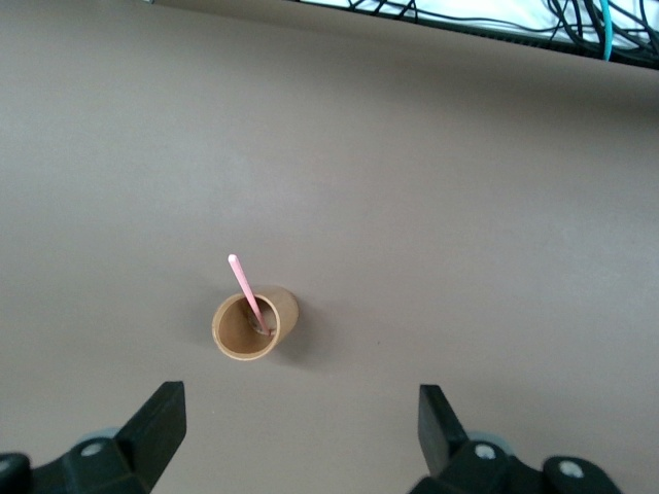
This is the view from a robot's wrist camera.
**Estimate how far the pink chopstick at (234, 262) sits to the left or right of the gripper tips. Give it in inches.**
left 3.3 inches

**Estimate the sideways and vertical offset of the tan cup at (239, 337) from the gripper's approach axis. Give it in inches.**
left 4.1 inches / down 3.6 inches

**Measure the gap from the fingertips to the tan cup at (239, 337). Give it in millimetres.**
about 363 millimetres

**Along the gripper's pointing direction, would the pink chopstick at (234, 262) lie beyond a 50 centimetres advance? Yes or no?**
no

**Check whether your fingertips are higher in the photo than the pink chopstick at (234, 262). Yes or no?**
no

